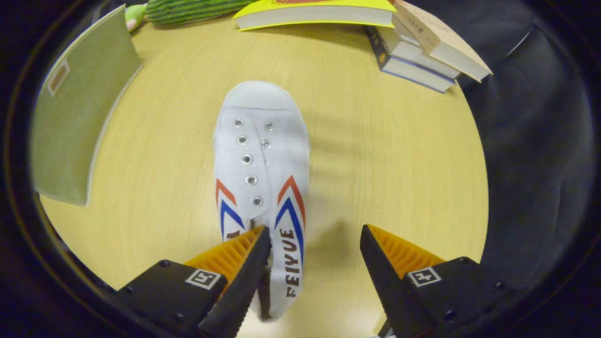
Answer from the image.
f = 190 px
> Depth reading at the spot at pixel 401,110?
24.8 centimeters
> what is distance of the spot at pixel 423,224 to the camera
19.4 centimeters
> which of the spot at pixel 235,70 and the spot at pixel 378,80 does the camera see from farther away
The spot at pixel 378,80
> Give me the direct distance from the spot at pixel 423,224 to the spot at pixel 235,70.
34.4 centimeters
